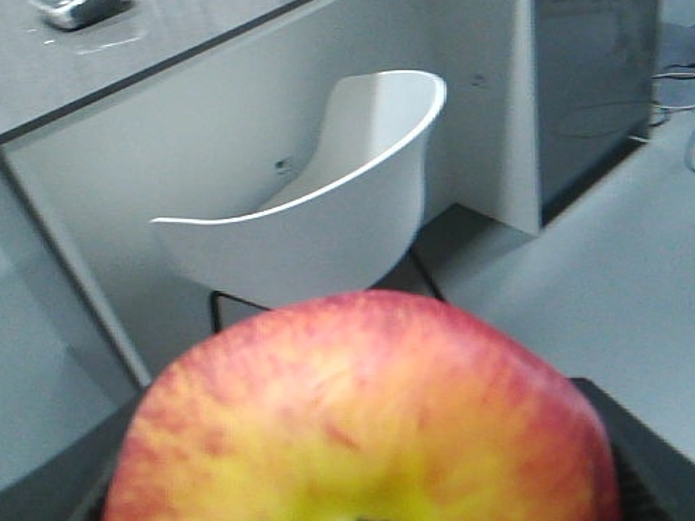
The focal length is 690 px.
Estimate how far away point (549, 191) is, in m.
1.998
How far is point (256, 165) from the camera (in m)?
1.597
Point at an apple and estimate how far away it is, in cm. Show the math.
Pixel: (353, 450)
Edges: (121, 450), (610, 450)
Apparent size = 610 - 121 = 489 px
Actual size: about 6.2 cm
Distance = focal length * actual size / apparent size = 690 * 6.2 / 489 = 8.7 cm
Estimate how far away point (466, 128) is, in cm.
198.3
